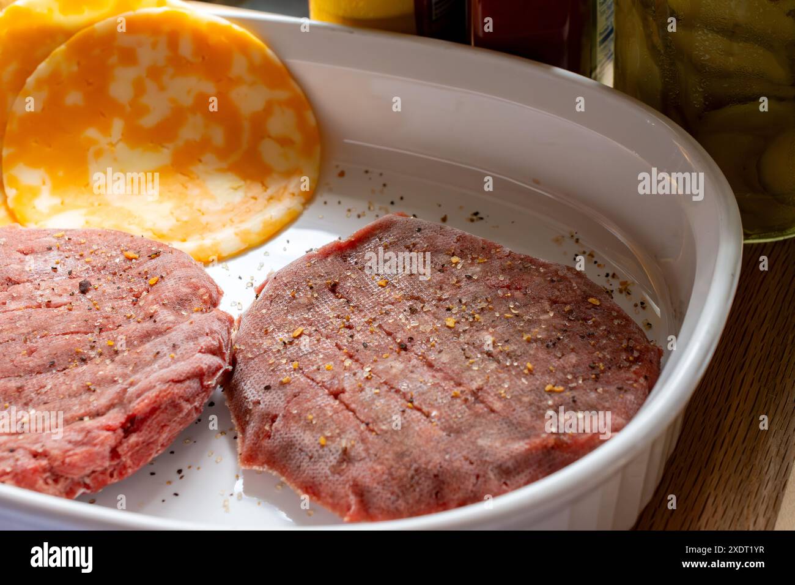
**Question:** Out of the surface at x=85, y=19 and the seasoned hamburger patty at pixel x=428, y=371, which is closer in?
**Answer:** The seasoned hamburger patty at pixel x=428, y=371.

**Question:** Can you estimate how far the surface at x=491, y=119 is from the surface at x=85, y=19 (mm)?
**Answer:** 138 millimetres.

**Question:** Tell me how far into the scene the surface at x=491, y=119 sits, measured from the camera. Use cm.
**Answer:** 39.8 centimetres.

